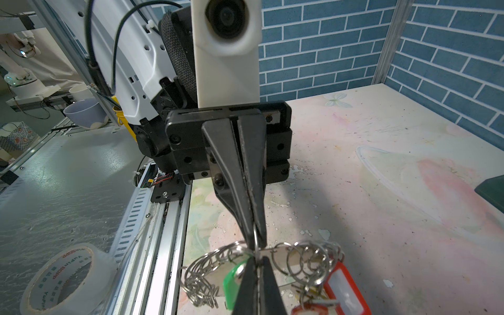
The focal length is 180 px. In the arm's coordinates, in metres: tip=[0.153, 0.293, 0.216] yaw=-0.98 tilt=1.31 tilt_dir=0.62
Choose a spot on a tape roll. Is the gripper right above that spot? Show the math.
Tape roll: at (86, 303)
Where the gripper would land: (254, 266)
Error right in the image ≈ -0.257 m
Error up in the image ≈ 0.029 m (as if seen from straight overhead; perspective puts the point's pixel below the landing spot)
Image right, in the arm's axes = (cos(yaw), sin(yaw)) = (cos(-0.98), sin(-0.98)) = (0.557, -0.830)
Image up, in the arm's axes = (-sin(yaw), cos(yaw)) = (0.830, 0.557)
Move = error right × image right + error up × image up = -0.257 × (0.557, -0.830) + 0.029 × (0.830, 0.557) = (-0.119, 0.229) m
Target = tip + move = (0.153, 0.293) + (-0.119, 0.229) = (0.034, 0.522) m
Length of the move = √((-0.119)² + 0.229²) = 0.258 m
Lined up (within 0.02 m)? 0.258 ≥ 0.02, so no
